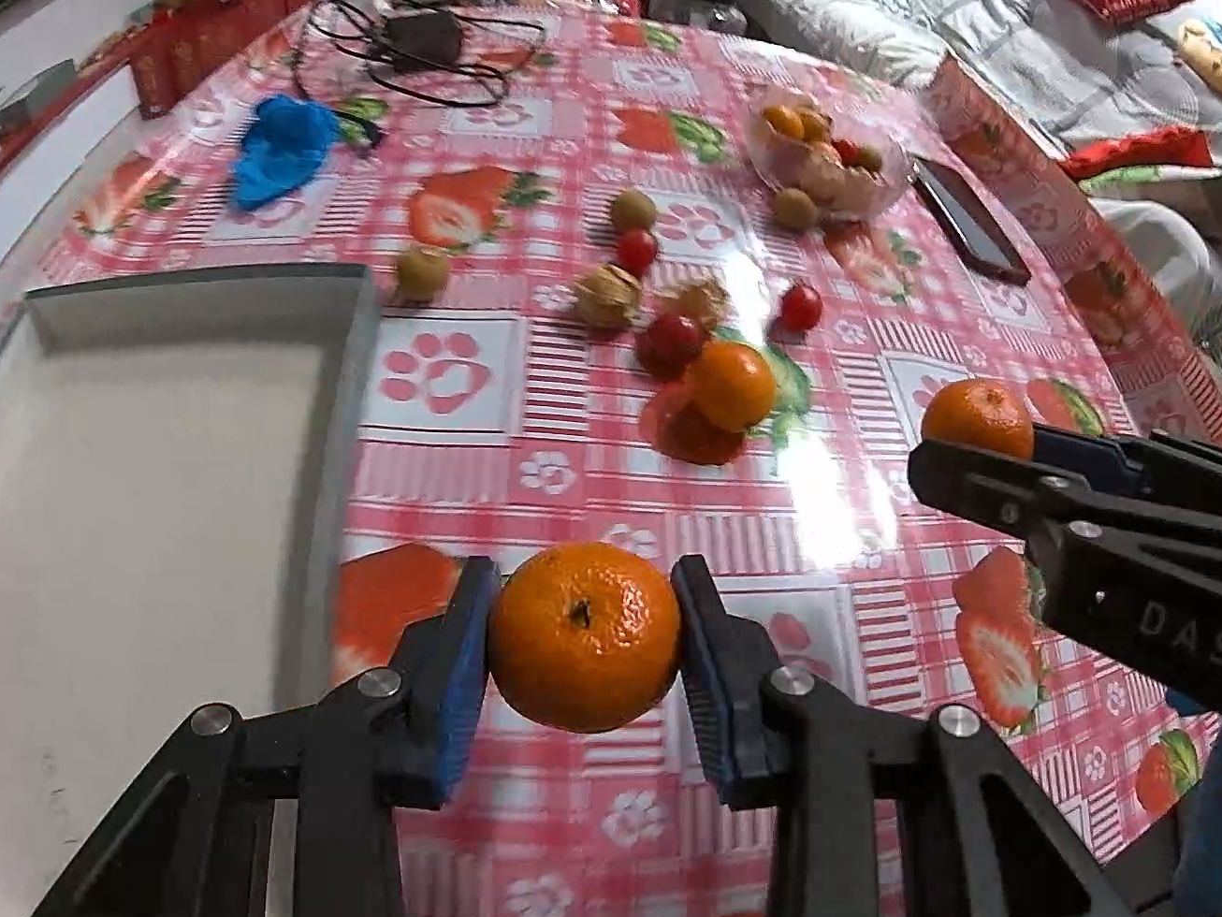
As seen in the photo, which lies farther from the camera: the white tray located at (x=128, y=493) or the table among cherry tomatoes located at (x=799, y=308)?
The table among cherry tomatoes is the farther one.

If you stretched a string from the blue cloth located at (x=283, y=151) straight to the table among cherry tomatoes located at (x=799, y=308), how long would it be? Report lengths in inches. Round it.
13 in or so.

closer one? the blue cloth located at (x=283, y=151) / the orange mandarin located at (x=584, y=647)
That's the orange mandarin.

